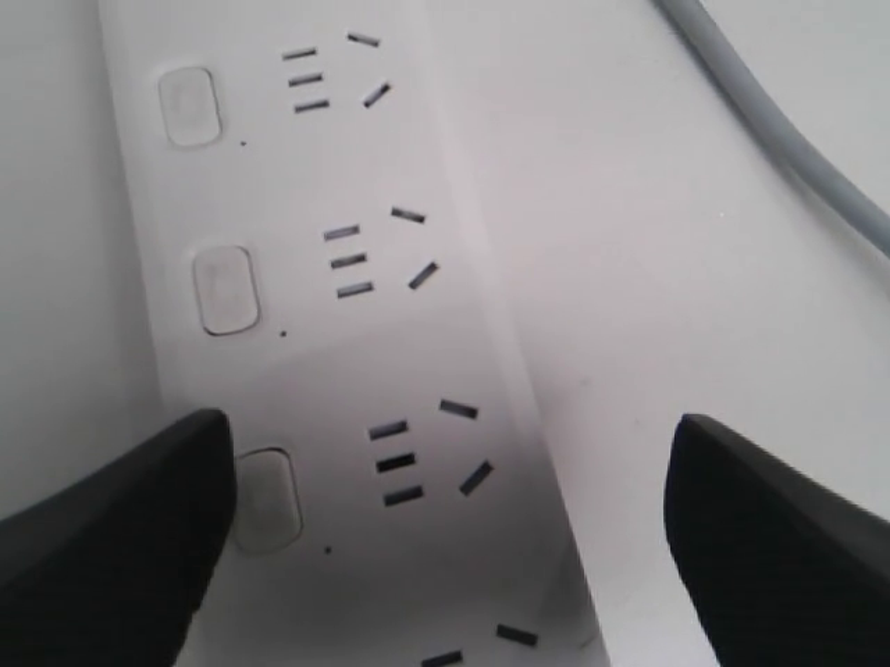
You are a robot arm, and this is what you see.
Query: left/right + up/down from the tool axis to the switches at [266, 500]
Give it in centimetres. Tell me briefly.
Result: 3.6 centimetres left and 0.8 centimetres down, roughly.
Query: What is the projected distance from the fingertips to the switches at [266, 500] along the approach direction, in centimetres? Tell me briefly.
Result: About 1.1 centimetres along the axis.
